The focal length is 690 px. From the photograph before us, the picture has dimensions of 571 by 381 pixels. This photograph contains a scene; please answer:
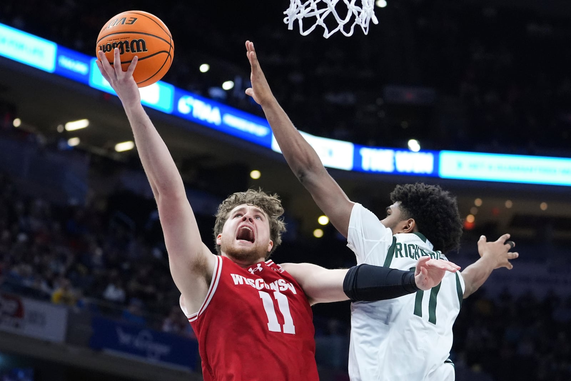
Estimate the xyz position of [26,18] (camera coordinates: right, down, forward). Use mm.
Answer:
(-5718, -3812, 15305)

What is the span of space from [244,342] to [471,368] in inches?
516

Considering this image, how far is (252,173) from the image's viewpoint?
20359 millimetres

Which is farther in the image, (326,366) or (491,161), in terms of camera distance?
(491,161)

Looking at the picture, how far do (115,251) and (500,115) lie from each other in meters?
12.3

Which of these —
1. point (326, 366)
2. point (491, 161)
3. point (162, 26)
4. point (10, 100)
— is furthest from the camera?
point (491, 161)

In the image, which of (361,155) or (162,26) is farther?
(361,155)

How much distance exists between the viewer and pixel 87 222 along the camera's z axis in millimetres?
15727

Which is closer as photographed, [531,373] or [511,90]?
[531,373]

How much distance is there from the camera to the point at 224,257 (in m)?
3.49

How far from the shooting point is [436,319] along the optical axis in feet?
11.1

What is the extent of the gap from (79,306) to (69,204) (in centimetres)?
483

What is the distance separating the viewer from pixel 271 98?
3.76m

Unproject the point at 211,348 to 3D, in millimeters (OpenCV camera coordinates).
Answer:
(-355, 756, 3314)

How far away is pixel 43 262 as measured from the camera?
12641 millimetres

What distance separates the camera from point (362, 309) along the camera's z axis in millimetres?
3395

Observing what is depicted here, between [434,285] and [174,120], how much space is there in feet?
47.0

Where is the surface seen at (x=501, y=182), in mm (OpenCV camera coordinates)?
(6031, -219, 19281)

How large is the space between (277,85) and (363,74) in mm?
3384

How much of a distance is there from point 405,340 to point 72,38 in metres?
13.9

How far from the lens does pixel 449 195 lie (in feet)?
13.5

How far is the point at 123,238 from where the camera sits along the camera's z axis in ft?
53.9

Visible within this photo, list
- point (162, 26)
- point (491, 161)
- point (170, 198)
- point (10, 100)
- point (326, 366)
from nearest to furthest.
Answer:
1. point (170, 198)
2. point (162, 26)
3. point (326, 366)
4. point (10, 100)
5. point (491, 161)
